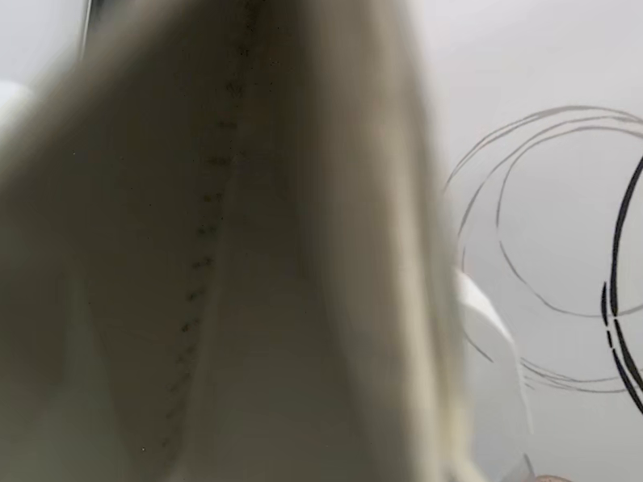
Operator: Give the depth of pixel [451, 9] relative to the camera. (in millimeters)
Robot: 421 mm.
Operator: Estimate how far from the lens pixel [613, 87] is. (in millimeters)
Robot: The depth is 370 mm.
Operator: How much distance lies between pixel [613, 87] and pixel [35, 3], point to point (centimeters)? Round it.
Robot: Somewhere around 51 cm.
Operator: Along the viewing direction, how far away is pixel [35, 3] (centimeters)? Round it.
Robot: Maybe 54 cm.
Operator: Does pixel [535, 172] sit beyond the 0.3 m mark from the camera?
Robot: yes
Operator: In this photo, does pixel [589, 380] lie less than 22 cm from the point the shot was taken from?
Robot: no
